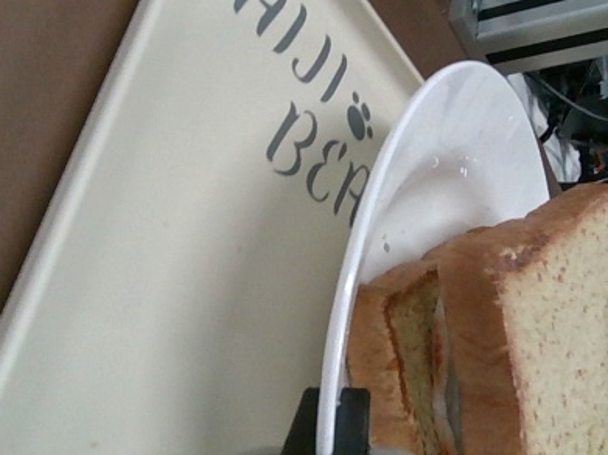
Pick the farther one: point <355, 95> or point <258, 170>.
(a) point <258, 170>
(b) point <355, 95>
b
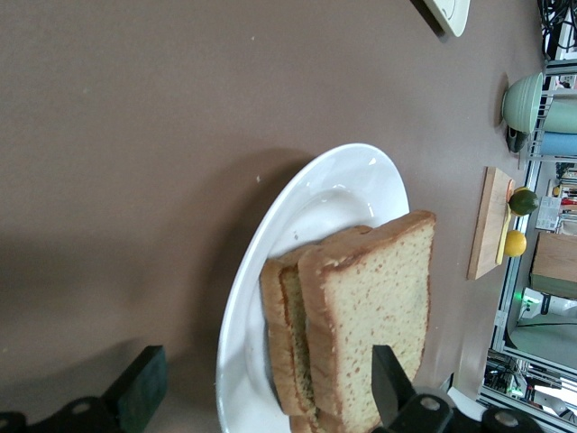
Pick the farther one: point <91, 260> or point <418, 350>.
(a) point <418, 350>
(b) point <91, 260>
a
